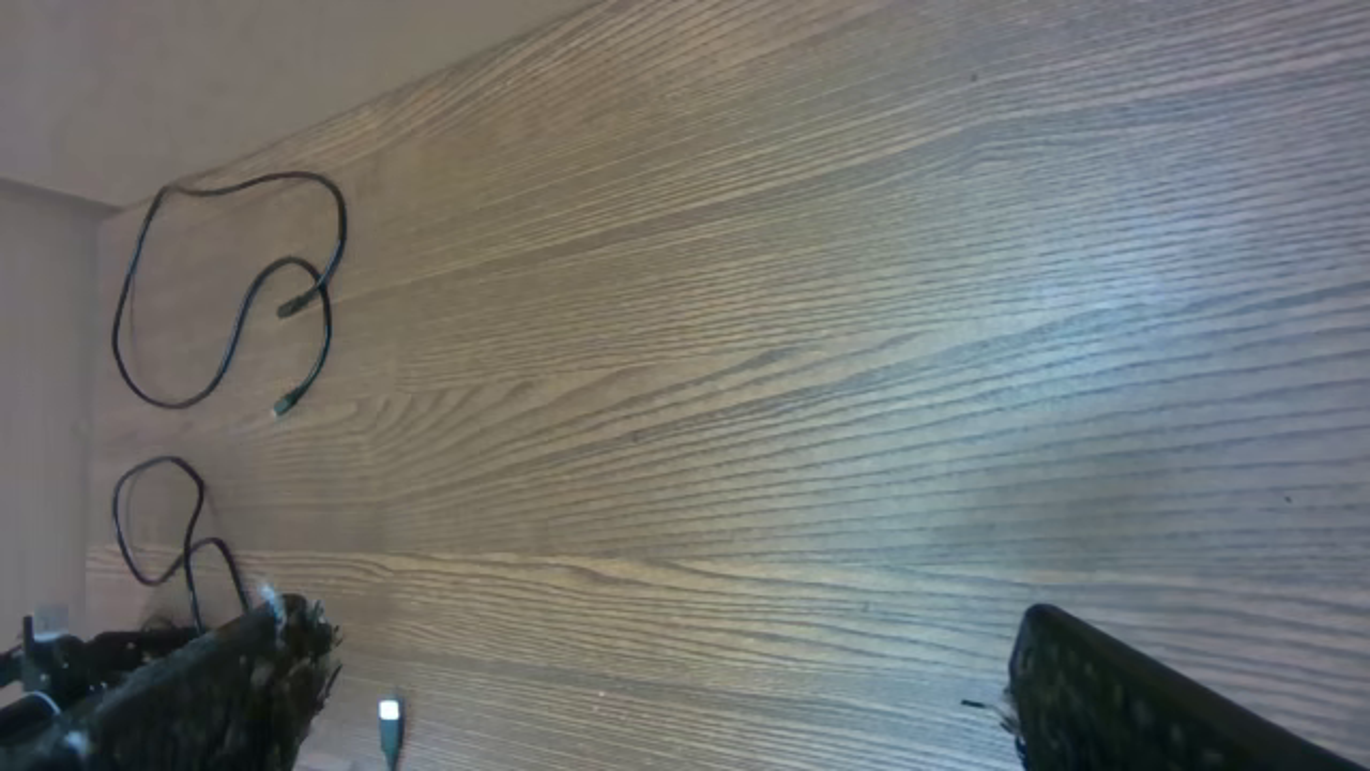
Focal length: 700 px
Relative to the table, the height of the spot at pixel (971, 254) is 0.0 centimeters.
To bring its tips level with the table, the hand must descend 28.8 centimeters.
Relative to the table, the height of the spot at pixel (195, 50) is 11.1 centimeters.
